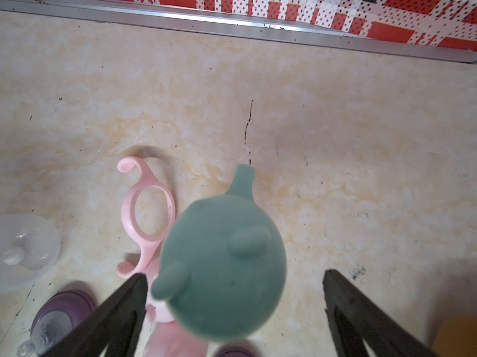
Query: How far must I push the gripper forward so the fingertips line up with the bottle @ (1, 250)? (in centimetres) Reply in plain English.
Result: 12.4 centimeters in the pointing direction.
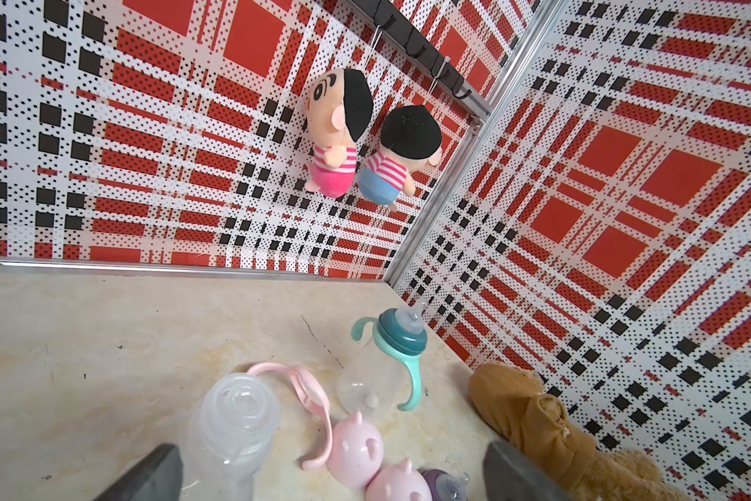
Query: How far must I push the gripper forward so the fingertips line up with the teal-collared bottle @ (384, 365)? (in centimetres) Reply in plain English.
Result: 25.7 centimeters in the pointing direction.
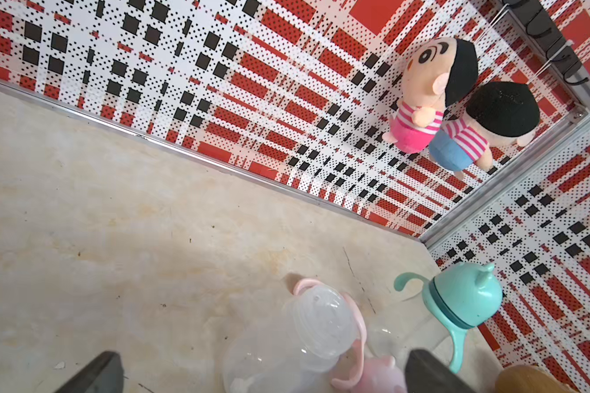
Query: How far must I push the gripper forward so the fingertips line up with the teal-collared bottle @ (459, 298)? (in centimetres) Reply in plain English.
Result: 21.2 centimeters in the pointing direction.
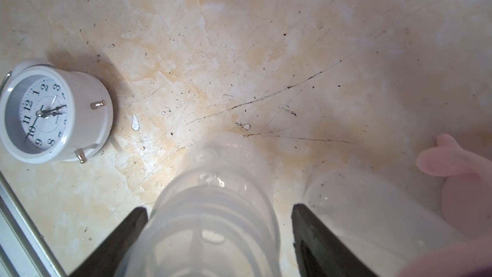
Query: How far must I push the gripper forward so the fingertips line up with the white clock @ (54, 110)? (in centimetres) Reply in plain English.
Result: 9.4 centimeters in the pointing direction.
